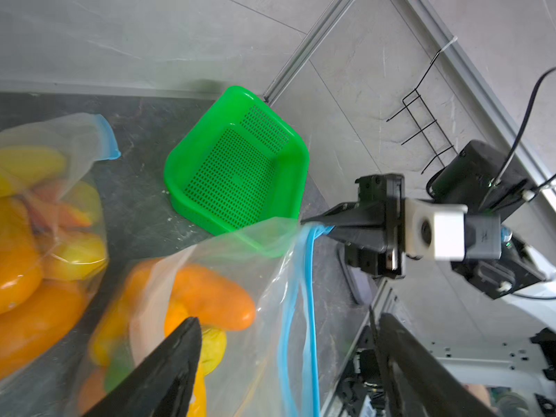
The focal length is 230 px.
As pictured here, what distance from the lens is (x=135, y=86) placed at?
1.714ft

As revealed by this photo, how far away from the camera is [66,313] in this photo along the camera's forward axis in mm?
255

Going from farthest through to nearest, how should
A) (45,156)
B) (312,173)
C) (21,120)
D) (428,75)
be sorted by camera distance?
1. (312,173)
2. (428,75)
3. (21,120)
4. (45,156)

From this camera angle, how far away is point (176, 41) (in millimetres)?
484

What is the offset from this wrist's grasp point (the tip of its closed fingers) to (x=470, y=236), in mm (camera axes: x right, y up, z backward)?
(124, 29, -54)

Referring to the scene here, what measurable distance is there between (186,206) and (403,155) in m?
0.603

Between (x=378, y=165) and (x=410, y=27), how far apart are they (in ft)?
1.114

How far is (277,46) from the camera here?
67.2 cm

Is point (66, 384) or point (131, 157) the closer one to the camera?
point (66, 384)

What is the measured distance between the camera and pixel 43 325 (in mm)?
240

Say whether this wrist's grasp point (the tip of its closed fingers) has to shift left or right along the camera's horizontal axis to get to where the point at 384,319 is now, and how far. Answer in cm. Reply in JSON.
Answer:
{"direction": "right", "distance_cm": 3.8}

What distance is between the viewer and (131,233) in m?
0.394

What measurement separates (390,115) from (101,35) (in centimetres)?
67.6

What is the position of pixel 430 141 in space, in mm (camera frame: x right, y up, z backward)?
(415, 170, -609)

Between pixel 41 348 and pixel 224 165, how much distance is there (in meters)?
0.404

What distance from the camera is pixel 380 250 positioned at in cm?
22.3

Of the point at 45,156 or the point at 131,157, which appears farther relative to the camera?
the point at 131,157

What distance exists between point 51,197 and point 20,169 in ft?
0.128

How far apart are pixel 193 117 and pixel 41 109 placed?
0.265 meters

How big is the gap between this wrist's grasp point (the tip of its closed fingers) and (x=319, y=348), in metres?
0.492

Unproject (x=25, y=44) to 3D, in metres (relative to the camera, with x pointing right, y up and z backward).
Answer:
(-0.381, 0.232, -0.361)

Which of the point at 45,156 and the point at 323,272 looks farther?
the point at 323,272

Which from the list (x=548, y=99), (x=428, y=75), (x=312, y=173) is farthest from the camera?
(x=312, y=173)

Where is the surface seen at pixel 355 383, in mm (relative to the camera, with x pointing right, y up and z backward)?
(174, -365, -525)

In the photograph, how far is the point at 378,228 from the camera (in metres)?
0.225

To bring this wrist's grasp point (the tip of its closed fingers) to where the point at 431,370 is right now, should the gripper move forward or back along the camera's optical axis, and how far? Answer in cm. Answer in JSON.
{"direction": "back", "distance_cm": 3.0}

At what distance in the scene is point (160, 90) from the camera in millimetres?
554
